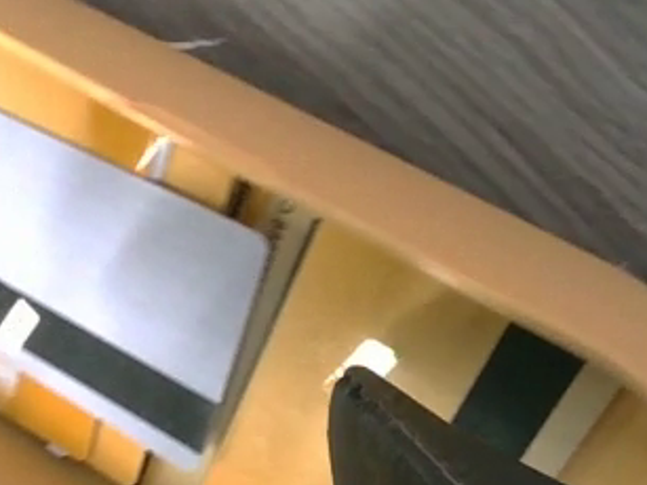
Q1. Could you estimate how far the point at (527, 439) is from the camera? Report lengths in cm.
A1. approx. 16 cm

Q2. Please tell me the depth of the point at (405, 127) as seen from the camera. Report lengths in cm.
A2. approx. 16 cm

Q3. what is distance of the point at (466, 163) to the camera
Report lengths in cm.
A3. approx. 16 cm

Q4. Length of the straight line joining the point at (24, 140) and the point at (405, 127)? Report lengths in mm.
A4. approx. 74 mm

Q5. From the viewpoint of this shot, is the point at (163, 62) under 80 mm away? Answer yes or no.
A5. no

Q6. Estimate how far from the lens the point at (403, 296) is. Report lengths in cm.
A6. approx. 16 cm

